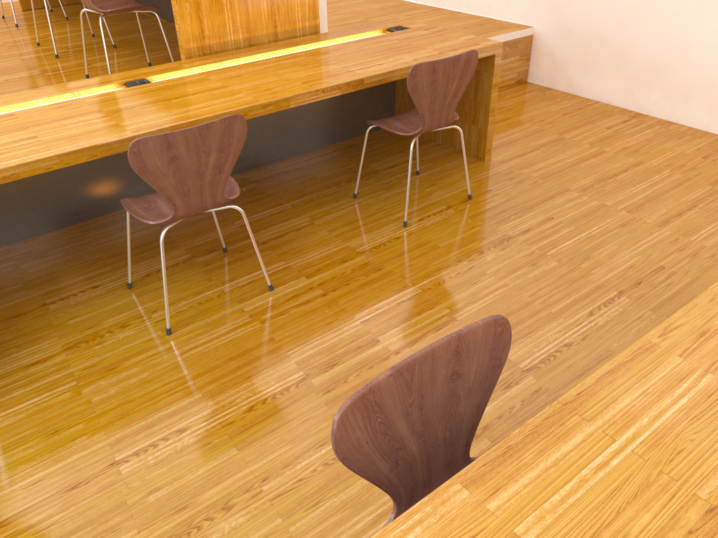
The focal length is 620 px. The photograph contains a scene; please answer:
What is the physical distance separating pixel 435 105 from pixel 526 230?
0.66 m

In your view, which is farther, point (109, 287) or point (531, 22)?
point (531, 22)

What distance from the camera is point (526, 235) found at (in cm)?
265

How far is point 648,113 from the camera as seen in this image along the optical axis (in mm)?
3839

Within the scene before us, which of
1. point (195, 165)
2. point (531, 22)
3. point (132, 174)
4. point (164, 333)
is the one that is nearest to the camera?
point (195, 165)

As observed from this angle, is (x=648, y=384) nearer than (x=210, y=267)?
Yes

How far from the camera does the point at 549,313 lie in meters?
2.19

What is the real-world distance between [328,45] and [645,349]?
244 cm

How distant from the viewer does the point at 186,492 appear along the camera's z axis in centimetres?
160

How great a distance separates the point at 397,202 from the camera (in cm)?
293

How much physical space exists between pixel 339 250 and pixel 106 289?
92 cm

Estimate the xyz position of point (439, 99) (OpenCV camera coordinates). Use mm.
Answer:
(328, -695, 2542)

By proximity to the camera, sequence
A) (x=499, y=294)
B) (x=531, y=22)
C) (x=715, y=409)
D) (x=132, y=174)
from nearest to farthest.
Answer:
(x=715, y=409) < (x=499, y=294) < (x=132, y=174) < (x=531, y=22)

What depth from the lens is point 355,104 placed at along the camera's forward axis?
352cm

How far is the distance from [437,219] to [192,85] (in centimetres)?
118

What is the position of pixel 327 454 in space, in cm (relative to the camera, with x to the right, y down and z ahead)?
(-8, 51, 169)

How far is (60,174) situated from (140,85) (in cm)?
55

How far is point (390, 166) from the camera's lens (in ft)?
10.7

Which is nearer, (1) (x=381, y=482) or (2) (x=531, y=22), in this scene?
(1) (x=381, y=482)

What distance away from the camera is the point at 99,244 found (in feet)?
8.69

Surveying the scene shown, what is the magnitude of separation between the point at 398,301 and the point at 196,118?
3.18ft

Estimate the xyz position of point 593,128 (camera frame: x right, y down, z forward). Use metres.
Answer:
(1.38, -0.83, 3.67)

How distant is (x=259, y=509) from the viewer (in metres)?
1.55
